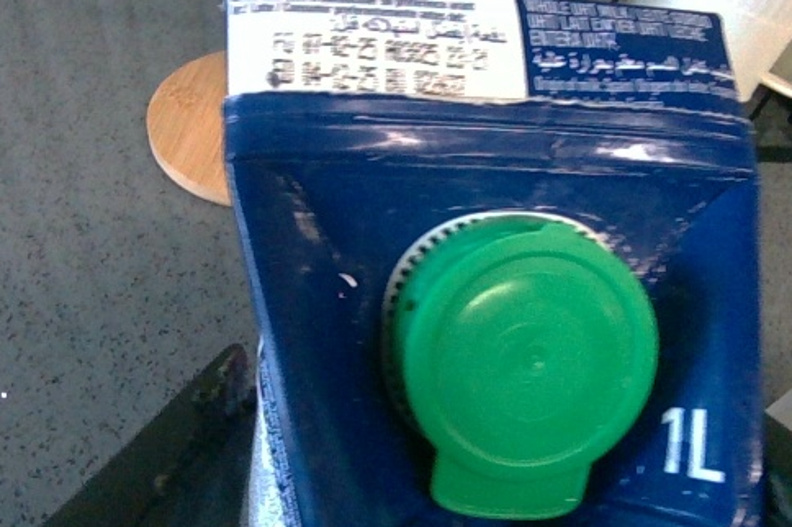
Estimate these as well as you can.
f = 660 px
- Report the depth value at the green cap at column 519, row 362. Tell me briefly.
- I'd say 6.5 cm.
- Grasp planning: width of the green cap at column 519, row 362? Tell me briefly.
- I'd estimate 2.7 cm.
